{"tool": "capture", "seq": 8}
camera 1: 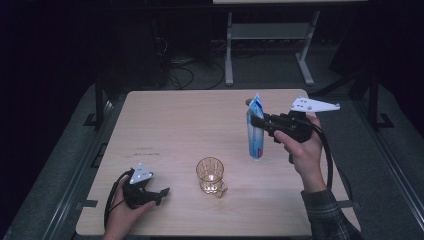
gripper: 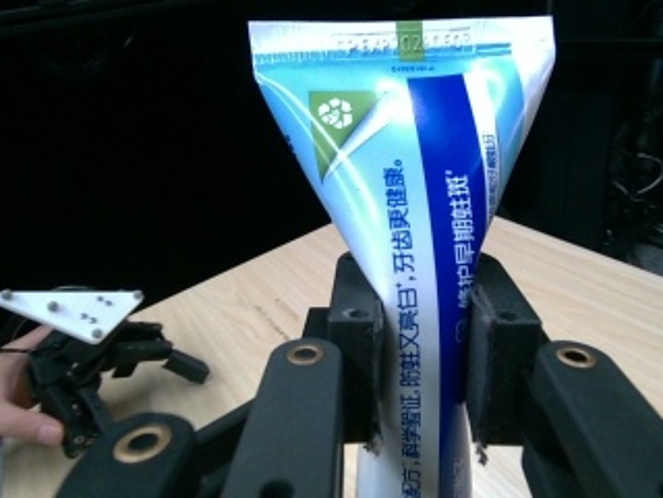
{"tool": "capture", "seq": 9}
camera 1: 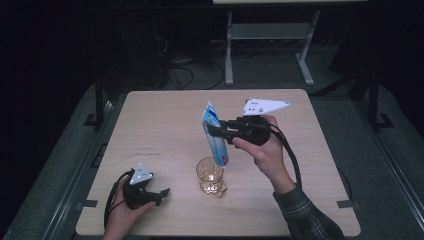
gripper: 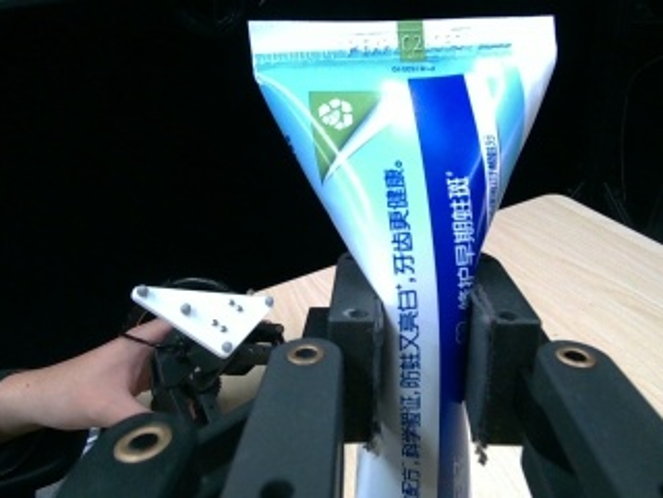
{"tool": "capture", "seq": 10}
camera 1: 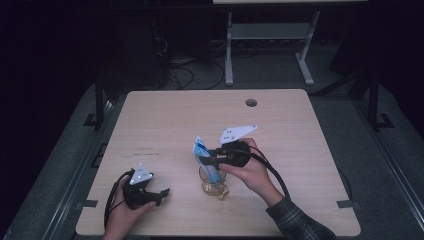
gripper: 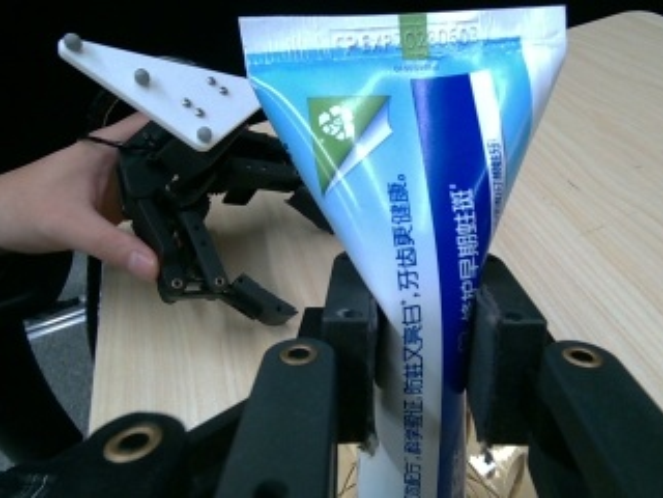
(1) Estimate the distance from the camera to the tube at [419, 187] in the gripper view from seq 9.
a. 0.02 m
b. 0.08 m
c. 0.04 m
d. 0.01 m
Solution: b. 0.08 m
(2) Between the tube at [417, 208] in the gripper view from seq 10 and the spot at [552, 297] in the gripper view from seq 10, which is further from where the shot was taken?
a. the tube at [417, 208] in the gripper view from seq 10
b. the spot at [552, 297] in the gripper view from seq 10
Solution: b. the spot at [552, 297] in the gripper view from seq 10
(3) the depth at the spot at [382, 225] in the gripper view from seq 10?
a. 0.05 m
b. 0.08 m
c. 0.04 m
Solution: b. 0.08 m
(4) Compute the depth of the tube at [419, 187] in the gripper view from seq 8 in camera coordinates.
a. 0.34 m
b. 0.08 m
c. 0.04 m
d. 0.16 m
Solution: b. 0.08 m
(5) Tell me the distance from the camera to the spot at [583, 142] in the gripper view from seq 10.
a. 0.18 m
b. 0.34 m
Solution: b. 0.34 m
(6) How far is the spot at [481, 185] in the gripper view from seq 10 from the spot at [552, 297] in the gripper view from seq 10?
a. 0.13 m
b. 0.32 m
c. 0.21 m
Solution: c. 0.21 m
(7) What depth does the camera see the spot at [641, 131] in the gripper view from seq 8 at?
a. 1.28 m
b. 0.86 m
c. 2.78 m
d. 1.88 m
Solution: a. 1.28 m
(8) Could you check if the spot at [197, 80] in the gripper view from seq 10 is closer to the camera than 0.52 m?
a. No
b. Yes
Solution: b. Yes
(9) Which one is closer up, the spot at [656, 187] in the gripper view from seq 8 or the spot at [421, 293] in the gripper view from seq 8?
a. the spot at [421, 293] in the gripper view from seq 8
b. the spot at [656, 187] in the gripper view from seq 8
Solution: a. the spot at [421, 293] in the gripper view from seq 8
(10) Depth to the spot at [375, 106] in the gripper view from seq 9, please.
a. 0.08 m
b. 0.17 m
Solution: a. 0.08 m
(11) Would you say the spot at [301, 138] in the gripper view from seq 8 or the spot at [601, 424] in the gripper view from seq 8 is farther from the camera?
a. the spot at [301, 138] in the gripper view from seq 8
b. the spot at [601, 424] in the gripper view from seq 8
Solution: a. the spot at [301, 138] in the gripper view from seq 8
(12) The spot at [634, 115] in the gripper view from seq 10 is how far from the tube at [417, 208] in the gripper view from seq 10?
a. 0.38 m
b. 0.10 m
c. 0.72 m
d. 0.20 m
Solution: a. 0.38 m
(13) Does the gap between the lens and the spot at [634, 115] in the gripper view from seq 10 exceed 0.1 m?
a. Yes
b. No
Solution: a. Yes
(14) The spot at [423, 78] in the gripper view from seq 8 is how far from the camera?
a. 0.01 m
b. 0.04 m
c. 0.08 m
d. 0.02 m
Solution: c. 0.08 m
